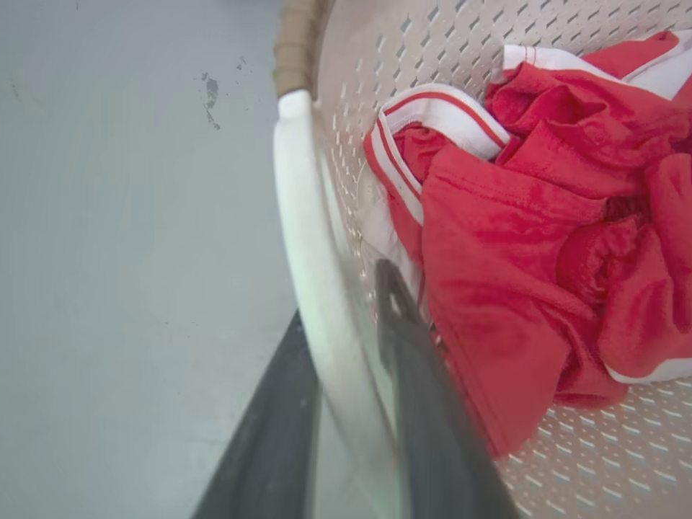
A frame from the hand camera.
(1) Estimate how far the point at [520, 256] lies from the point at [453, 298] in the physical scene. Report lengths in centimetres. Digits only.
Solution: 4.2
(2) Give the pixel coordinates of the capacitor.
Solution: Capacitor not found.
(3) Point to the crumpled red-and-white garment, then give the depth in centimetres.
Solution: [557, 237], 17.4 cm
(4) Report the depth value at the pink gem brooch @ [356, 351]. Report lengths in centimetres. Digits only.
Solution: Not in the image.
